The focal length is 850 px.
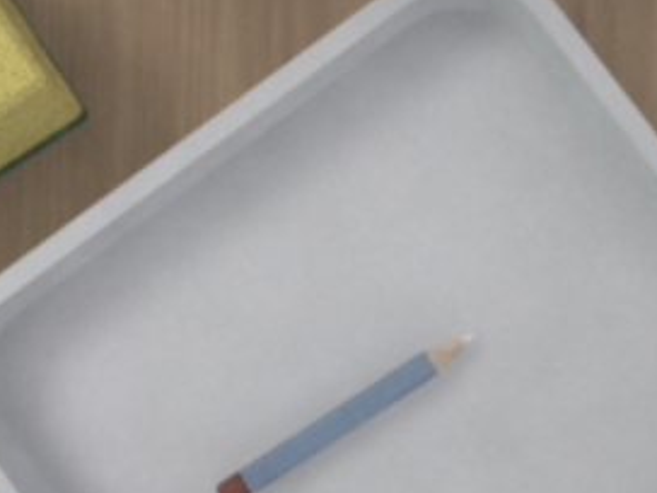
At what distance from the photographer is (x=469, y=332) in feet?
0.831

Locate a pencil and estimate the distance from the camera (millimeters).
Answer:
(336, 424), 244 millimeters

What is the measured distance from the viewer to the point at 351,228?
10.11 inches

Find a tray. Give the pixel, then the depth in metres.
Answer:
(467, 491), 0.249 metres

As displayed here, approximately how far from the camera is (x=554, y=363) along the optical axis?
252 millimetres

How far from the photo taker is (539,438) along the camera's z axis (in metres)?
0.250

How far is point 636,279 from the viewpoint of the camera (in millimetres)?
254
